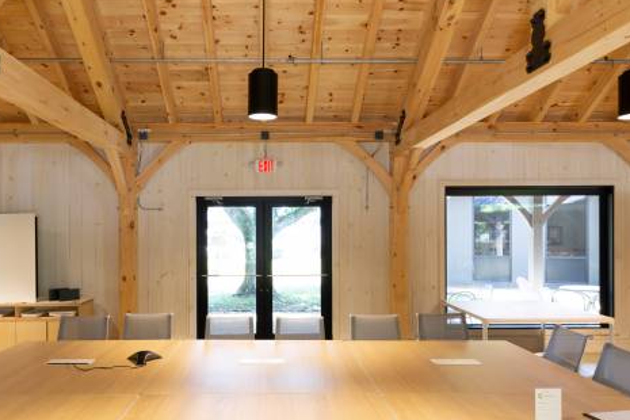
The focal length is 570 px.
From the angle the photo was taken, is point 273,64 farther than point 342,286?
No

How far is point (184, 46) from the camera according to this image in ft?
20.0

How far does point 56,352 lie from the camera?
3.97m

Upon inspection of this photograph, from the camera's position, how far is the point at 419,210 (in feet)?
25.7

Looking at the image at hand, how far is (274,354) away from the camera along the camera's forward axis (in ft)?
13.2

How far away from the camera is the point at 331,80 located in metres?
6.77

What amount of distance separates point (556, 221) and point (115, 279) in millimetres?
6112

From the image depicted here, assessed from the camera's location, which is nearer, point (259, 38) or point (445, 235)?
point (259, 38)

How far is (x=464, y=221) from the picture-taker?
809 cm

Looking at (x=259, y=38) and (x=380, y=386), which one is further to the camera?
(x=259, y=38)

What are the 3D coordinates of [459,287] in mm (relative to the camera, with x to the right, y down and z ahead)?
(1996, 1097, 8065)

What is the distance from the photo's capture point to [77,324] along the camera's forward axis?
4902mm

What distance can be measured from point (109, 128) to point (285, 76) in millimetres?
2090

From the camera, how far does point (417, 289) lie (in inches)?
307

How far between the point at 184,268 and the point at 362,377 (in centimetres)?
454

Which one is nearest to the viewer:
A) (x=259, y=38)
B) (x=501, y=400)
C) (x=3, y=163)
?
(x=501, y=400)

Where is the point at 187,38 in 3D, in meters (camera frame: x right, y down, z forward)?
(-1.35, -1.80, 5.99)

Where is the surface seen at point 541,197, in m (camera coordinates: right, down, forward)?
(3.12, -0.16, 8.22)

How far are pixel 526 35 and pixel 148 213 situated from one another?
4963mm

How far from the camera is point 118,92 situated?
257 inches

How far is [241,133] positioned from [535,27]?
433 cm

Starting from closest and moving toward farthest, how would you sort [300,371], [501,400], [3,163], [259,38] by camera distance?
[501,400] → [300,371] → [259,38] → [3,163]

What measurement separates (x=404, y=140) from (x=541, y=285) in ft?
10.2
